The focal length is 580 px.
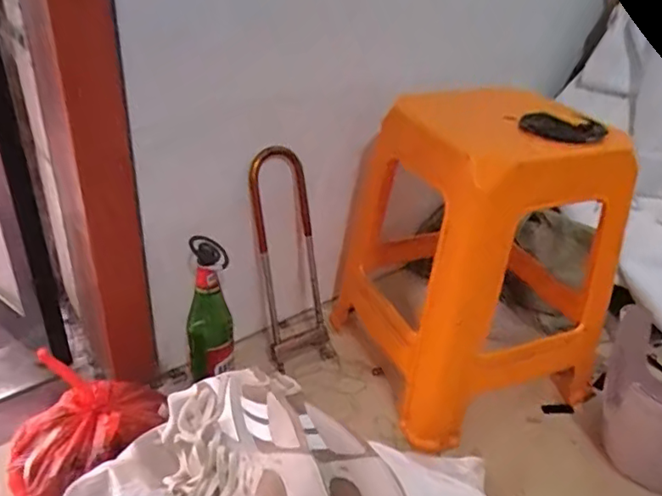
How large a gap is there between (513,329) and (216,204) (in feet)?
2.153

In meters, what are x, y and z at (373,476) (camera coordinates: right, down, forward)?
(0.043, 0.228, 0.577)

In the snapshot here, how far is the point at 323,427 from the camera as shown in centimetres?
64.0

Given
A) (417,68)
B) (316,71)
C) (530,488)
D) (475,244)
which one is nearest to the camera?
(475,244)

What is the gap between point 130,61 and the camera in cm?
57.0

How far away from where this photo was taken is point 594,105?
130.8 cm

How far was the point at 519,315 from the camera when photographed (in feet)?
3.909

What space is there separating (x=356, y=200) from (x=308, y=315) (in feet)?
0.791

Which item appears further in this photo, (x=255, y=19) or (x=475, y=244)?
(x=475, y=244)

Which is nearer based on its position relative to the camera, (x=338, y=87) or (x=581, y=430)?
(x=581, y=430)

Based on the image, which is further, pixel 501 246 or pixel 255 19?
pixel 501 246

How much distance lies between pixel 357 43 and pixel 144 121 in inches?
18.44

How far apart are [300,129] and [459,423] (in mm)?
557

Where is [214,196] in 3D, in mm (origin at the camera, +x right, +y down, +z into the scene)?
(-202, -89, 1000)

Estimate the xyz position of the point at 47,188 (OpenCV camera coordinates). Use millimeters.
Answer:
(-405, -85, 824)

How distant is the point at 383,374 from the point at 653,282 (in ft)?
2.019

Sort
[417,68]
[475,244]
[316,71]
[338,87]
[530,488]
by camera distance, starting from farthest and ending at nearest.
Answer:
[417,68] → [338,87] → [316,71] → [530,488] → [475,244]

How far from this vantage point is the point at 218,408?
646mm

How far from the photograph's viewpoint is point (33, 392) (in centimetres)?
88.5

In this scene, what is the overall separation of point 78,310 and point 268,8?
0.660 m

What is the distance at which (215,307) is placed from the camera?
85.0 centimetres

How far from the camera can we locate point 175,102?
0.731 metres

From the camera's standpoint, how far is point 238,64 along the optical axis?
76.0 cm
